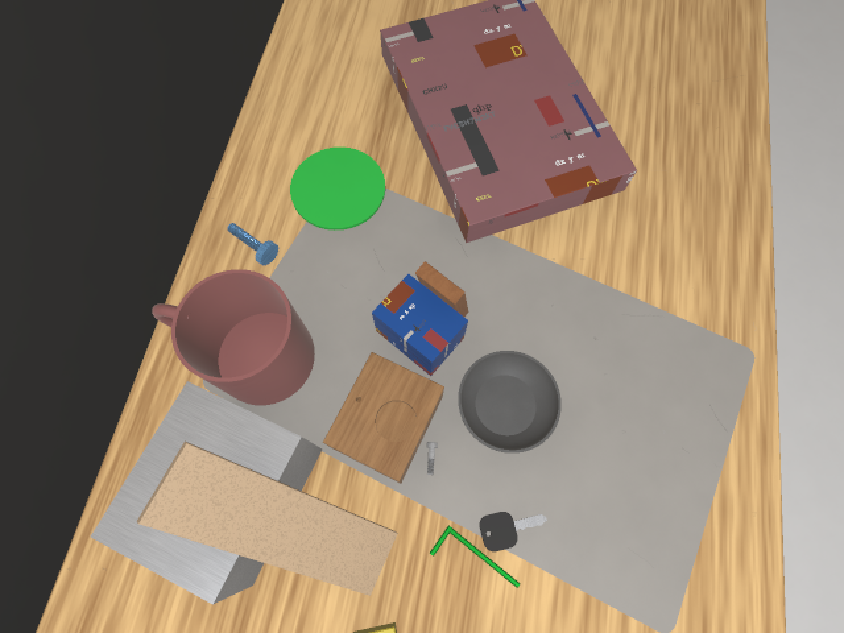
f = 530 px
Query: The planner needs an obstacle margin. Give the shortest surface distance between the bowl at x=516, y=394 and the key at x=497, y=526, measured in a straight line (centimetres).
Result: 5 cm
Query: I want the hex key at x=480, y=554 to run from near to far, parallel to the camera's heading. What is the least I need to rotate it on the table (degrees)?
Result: 53 degrees
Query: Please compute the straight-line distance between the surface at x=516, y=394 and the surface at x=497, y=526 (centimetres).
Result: 11 cm
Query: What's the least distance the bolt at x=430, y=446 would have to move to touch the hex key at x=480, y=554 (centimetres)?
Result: 4 cm
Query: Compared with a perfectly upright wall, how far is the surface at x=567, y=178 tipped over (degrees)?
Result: 90 degrees
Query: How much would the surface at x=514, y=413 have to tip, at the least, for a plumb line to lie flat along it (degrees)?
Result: 90 degrees
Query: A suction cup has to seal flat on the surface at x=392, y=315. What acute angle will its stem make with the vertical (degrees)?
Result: 0 degrees
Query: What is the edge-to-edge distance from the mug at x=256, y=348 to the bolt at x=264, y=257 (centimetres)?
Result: 4 cm
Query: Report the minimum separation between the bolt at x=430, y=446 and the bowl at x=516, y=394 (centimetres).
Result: 3 cm
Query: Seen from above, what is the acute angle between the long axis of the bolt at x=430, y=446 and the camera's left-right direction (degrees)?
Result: 86 degrees
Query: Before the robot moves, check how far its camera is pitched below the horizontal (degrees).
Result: 70 degrees
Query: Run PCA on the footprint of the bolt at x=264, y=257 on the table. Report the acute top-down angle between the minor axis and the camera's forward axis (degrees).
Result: 37 degrees
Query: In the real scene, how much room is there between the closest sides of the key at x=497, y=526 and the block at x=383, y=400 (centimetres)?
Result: 7 cm
